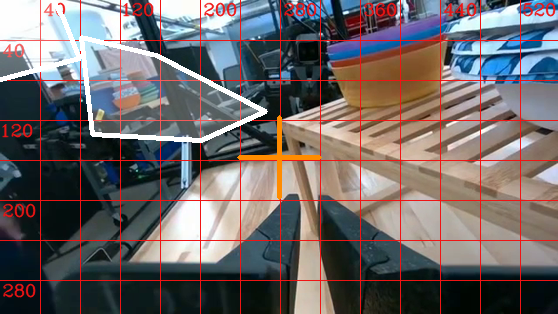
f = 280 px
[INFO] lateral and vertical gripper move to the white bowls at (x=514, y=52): 8.7 centimetres to the right; 5.6 centimetres up
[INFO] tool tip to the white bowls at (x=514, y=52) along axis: 2.9 centimetres
